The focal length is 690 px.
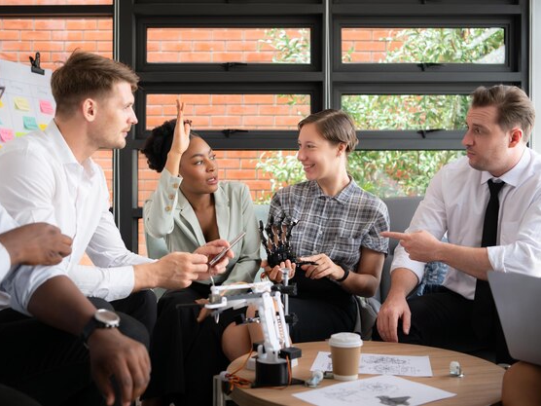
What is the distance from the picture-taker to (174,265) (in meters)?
2.07

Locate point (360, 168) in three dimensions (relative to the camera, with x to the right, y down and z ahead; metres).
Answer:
(0.55, -0.21, 4.24)

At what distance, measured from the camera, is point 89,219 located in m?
2.31

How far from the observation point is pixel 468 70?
13.7ft

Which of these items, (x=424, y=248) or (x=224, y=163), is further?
(x=224, y=163)

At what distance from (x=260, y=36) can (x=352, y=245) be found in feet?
6.06

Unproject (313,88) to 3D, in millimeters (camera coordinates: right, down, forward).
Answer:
(264, -699, 4198)

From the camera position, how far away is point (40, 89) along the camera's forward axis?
12.6 ft

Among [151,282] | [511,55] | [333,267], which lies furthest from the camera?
[511,55]

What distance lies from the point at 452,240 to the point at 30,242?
6.33 feet

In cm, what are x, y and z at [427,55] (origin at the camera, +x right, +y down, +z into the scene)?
(96, -89, 420)

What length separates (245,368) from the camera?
1938 mm

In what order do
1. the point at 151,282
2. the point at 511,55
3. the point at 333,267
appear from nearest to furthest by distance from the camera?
the point at 151,282 < the point at 333,267 < the point at 511,55

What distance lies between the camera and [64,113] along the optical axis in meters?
2.33

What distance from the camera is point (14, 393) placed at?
118 centimetres

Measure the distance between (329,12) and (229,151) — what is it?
40.5 inches

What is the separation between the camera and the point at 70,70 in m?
2.36

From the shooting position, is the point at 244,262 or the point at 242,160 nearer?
the point at 244,262

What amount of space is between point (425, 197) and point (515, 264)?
1.98 feet

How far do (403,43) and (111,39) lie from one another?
1798mm

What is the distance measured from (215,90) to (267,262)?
1.89 meters

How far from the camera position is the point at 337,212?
115 inches

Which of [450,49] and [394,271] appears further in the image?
[450,49]
